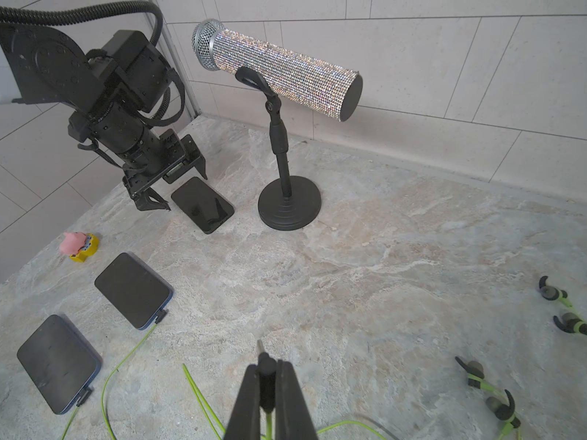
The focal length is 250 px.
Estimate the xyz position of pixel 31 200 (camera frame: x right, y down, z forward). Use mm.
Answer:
(-577, -41, 485)

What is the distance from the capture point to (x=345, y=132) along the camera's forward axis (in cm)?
50.3

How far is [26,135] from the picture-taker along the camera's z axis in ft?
1.49

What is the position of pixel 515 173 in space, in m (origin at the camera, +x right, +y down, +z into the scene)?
(0.324, -0.062, 0.408)

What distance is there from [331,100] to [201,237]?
318 mm

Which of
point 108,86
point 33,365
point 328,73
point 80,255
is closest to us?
point 328,73

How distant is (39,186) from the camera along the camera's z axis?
491 millimetres

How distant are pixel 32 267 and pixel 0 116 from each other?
0.28m

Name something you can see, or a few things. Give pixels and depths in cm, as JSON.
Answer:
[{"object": "stone-patterned tabletop", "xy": [383, 267], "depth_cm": 37.1}, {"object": "microphone stand", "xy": [288, 207], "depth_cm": 43.5}, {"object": "plug", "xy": [266, 377], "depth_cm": 8.1}, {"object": "sparkly microphone", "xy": [280, 64], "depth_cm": 26.3}, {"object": "unplugged phone", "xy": [202, 205], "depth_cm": 48.0}, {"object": "small pink-and-yellow toy", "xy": [79, 248], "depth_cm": 43.3}]

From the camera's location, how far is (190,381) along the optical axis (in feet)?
0.98

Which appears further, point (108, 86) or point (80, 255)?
point (80, 255)

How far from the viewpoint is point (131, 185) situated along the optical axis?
0.37m

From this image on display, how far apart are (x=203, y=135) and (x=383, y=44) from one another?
0.45 metres

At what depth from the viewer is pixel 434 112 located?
412mm

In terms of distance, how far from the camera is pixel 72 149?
0.53 metres

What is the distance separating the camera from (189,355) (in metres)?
0.32

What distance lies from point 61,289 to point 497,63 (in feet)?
2.44

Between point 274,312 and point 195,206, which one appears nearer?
point 274,312
